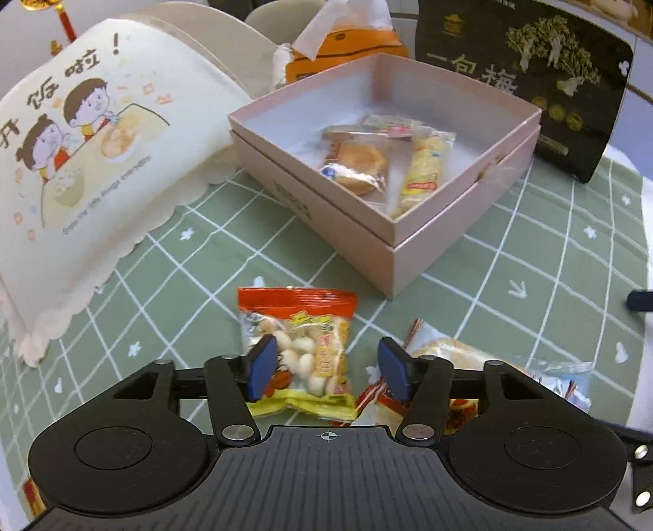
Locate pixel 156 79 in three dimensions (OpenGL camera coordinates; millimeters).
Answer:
(-167, 189, -223)

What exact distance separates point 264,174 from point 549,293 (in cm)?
23.2

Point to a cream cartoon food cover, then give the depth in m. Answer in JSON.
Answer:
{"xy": [82, 172], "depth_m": 0.212}

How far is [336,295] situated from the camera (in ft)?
0.59

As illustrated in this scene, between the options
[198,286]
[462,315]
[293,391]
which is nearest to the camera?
[293,391]

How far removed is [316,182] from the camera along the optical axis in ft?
0.57

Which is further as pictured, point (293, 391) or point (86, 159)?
point (86, 159)

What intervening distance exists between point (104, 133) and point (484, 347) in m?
0.36

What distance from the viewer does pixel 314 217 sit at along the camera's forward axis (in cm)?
20.6

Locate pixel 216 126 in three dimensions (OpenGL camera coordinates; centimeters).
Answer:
(-10.7, 14.1, -26.0)

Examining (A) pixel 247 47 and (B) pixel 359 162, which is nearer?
(B) pixel 359 162

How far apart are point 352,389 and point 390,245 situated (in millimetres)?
80

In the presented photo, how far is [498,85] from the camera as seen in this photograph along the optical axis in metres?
0.23

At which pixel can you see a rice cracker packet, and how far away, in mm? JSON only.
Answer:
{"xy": [461, 360], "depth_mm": 128}

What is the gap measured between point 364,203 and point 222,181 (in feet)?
0.64

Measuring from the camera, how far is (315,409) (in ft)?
0.47

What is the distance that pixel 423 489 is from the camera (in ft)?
0.14

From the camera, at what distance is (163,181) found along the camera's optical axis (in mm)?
254

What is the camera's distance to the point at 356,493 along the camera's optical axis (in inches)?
1.77

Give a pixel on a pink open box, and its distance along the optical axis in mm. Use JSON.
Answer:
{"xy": [408, 241], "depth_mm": 149}
